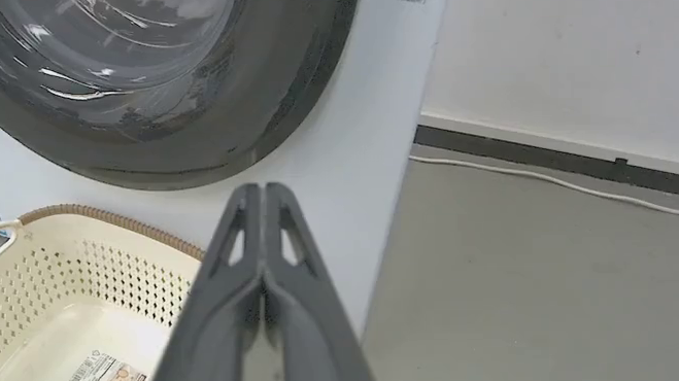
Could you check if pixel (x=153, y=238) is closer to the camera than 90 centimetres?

Yes

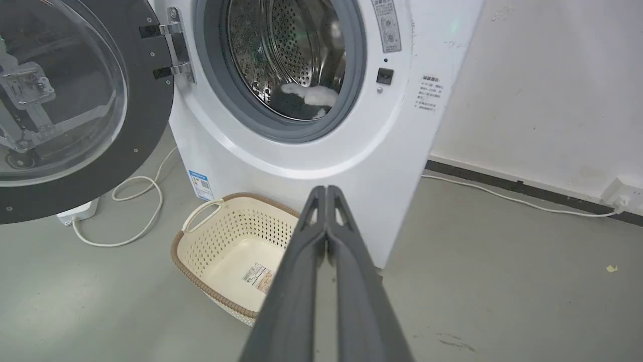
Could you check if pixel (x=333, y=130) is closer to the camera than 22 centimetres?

No

